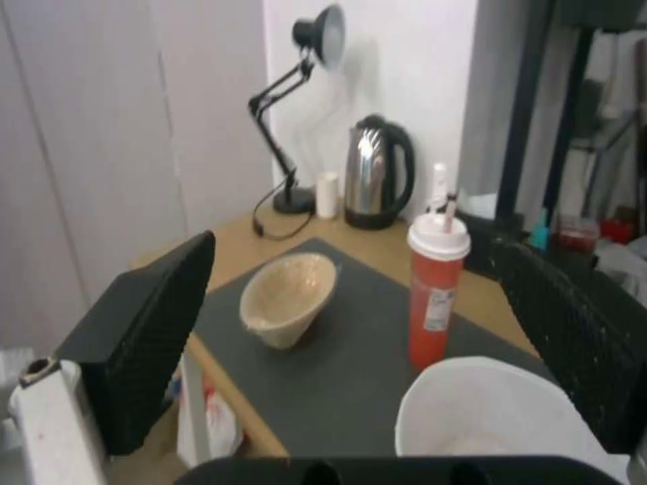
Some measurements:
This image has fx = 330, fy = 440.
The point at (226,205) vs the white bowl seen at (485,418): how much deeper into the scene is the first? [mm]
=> 1009 millimetres
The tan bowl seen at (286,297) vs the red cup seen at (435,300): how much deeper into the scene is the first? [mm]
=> 172 millimetres
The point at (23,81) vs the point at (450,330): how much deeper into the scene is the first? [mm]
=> 383 millimetres
